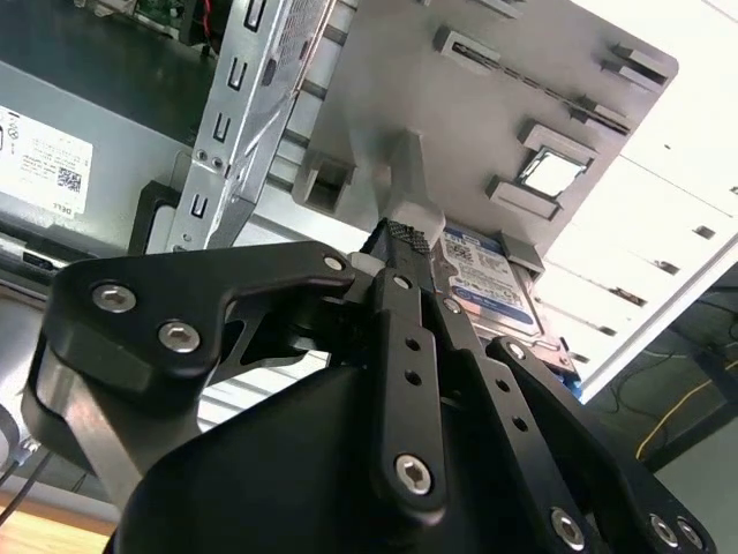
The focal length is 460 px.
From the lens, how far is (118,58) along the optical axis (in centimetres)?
24.0

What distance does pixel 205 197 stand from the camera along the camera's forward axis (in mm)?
198

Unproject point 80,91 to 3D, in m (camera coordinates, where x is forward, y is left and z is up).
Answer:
(0.193, 0.123, 0.078)

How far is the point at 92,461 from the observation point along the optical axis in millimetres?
69

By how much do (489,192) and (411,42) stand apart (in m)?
0.12

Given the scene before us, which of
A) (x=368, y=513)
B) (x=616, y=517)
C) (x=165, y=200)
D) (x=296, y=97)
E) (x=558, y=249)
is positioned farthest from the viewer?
(x=558, y=249)

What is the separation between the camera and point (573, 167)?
1.107 ft

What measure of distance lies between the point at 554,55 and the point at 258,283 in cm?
30.3

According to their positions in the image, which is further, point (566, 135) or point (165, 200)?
point (566, 135)

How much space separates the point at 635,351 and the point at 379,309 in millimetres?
442

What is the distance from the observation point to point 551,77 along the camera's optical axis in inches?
12.44

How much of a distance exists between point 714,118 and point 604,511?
0.36m

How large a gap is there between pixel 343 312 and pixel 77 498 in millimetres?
1839

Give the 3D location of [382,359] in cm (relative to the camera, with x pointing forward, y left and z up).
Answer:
(8.4, -0.3, -1.6)

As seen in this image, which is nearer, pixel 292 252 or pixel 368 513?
pixel 368 513

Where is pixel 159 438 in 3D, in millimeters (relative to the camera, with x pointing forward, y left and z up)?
(67, 30, -24)

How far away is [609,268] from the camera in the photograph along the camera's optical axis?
1.331ft

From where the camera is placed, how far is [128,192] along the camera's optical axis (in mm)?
212

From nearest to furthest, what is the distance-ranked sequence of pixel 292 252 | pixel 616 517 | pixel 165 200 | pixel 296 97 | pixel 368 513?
pixel 368 513
pixel 616 517
pixel 292 252
pixel 165 200
pixel 296 97

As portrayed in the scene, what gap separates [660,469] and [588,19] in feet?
6.57

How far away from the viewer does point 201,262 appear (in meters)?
0.09

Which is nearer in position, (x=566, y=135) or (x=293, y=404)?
(x=293, y=404)

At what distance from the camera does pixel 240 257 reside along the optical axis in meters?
0.10
